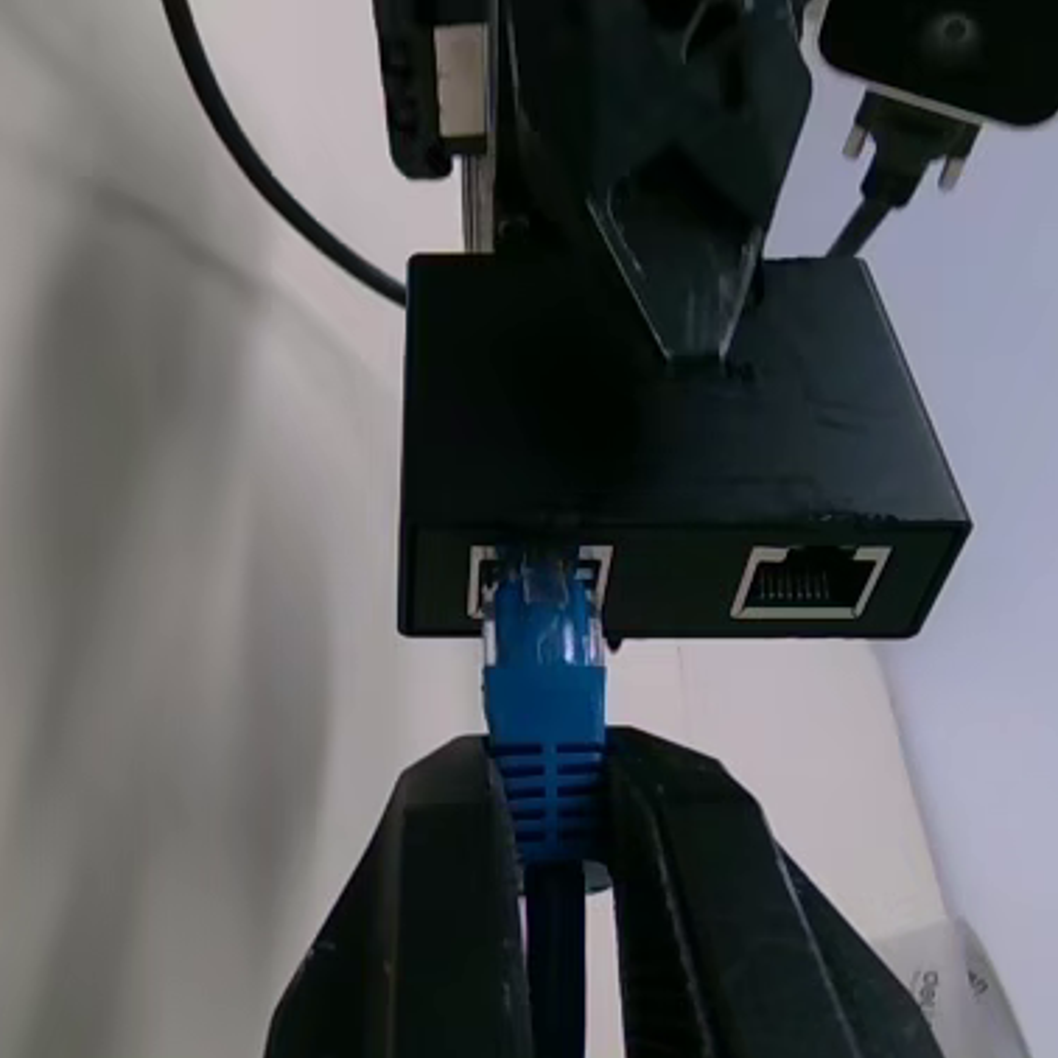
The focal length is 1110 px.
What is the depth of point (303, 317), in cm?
29.2
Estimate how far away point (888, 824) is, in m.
0.613
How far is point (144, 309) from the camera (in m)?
0.234
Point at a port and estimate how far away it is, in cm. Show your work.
Location: (827, 583)
Opposite edges: (740, 583), (877, 583)
Apparent size = 877 − 740 = 137 px
Physical size ≈ 1.3 cm
Depth = focal length × physical size / apparent size = 1110 × 1.3 / 137 = 10.5 cm
